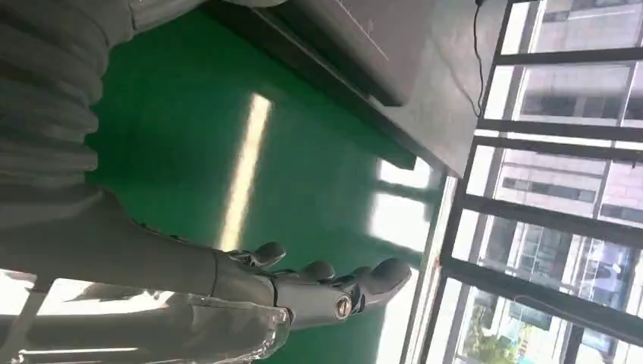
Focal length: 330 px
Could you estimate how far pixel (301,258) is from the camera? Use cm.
Roughly 38.4 centimetres
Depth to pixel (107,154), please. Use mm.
Roughly 206 millimetres
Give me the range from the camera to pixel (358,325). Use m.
Roughly 0.547 metres
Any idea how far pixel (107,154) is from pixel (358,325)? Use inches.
Roughly 18.5 inches
